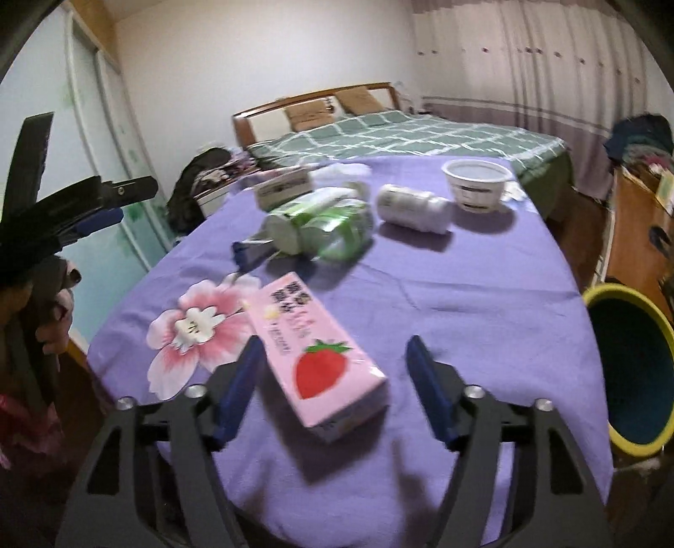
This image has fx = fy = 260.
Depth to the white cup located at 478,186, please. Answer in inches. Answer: In camera coordinates, the white cup located at 478,186 has a depth of 10.1 inches.
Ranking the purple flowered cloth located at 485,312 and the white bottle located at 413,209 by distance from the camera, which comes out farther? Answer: Of the two, the purple flowered cloth located at 485,312 and the white bottle located at 413,209, the farther is the white bottle.
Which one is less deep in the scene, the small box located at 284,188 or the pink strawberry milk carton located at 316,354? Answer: Out of the small box located at 284,188 and the pink strawberry milk carton located at 316,354, closest to the camera is the pink strawberry milk carton.
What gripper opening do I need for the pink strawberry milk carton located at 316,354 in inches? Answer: The pink strawberry milk carton located at 316,354 measures 1.9 inches across.
